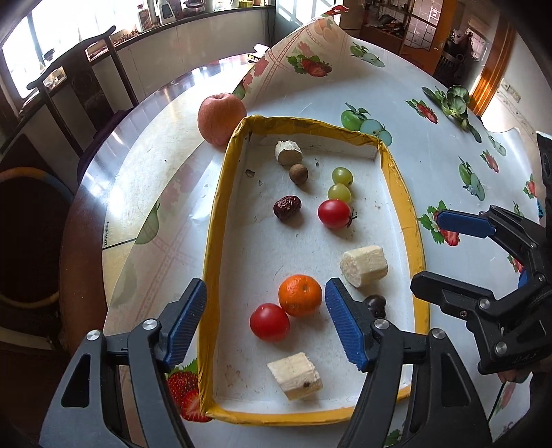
Which is nearer to us in this shot, pixel 219,124 or the mandarin @ 300,295?
the mandarin @ 300,295
please estimate depth for pixel 246,248
Roughly is fine.
roughly 203 mm
Check: the yellow-rimmed tray @ 419,248 nearer than 250 mm to camera?
yes
How far is pixel 398,132 from the yellow-rimmed tray @ 419,248? Roughly is fine.
roughly 234 mm
Compared with the red tomato @ 270,322, is pixel 398,132 farther from the camera?
yes
Pixel 427,232 nearer to the lens than pixel 422,123?
yes
Using depth, how far is the mandarin @ 300,295 from the red tomato @ 270,322? Roughly is fine.
roughly 30 mm
I'd like the distance from the camera to pixel 296,225. Roughly is fine.
roughly 216 mm
